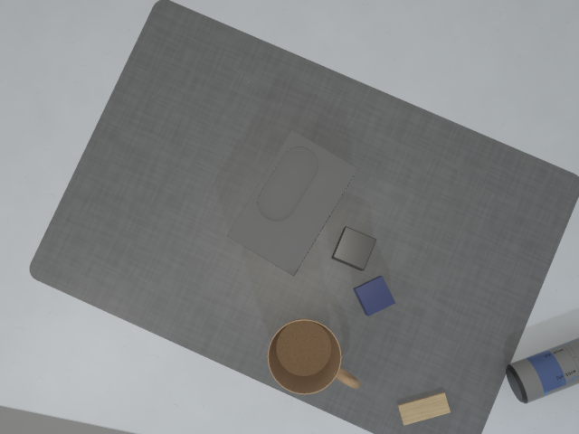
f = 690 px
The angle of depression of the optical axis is 85°.
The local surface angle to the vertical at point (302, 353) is 90°.
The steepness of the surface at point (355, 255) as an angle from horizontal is 0°.
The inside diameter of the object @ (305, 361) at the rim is 8.6 centimeters.
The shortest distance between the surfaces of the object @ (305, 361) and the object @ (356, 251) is 8.4 centimeters.
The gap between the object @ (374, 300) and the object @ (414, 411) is 12.6 centimeters.
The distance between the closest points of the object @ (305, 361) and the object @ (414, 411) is 7.6 centimeters.
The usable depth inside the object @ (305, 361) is 11.0 centimeters.
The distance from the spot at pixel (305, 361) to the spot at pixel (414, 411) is 15.9 centimeters.
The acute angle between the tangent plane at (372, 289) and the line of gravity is 90°.
